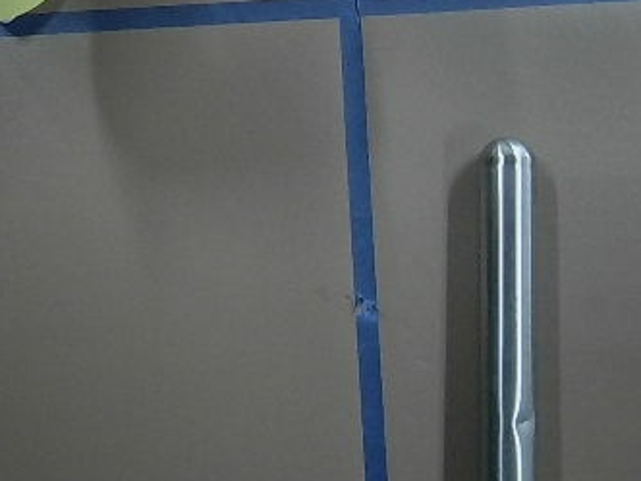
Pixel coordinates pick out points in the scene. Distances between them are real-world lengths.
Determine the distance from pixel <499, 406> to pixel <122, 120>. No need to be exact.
203 millimeters
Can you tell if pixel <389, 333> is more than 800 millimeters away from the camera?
no
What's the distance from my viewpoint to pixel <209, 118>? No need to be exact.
394 millimeters
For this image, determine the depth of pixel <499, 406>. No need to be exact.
383 millimeters
